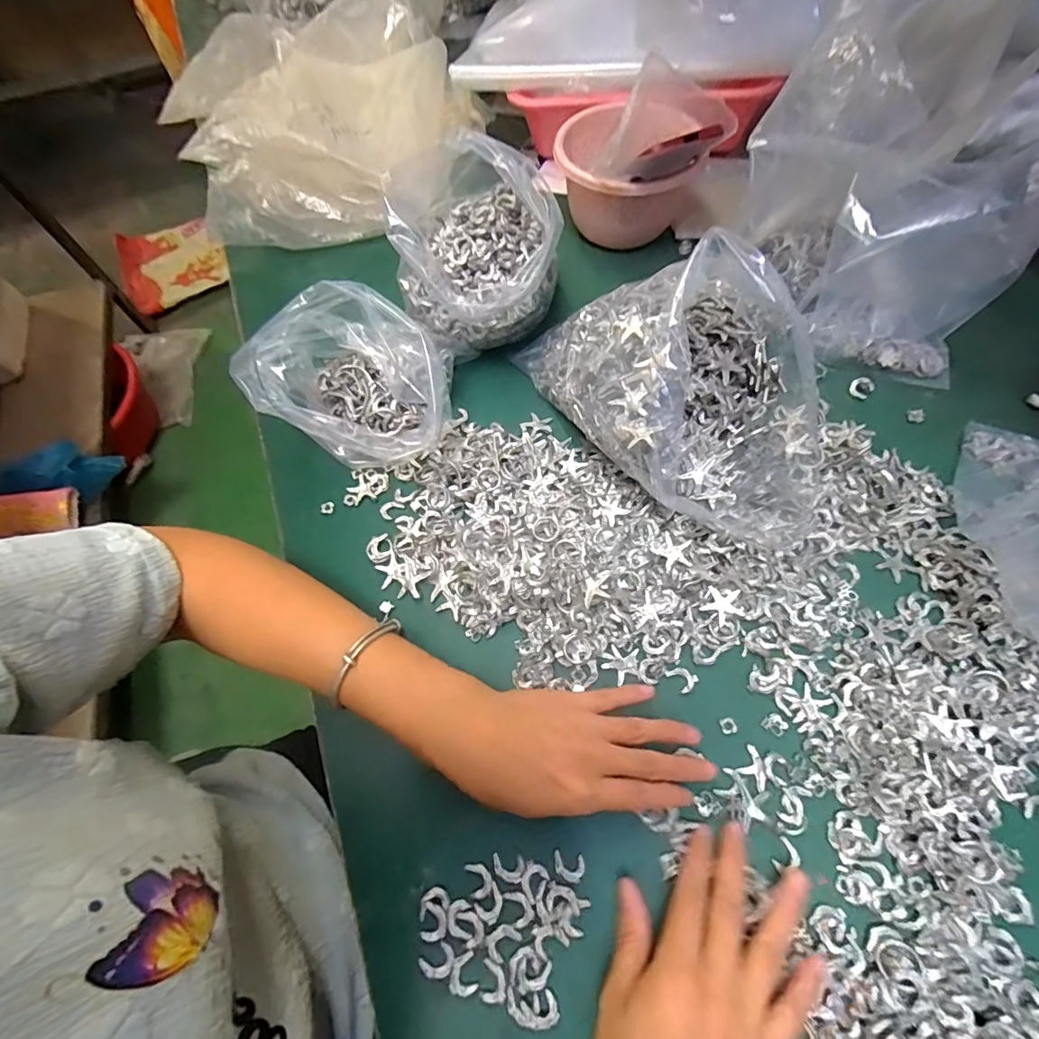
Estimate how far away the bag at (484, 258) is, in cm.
45.5
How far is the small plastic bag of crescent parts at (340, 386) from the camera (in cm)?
42.0
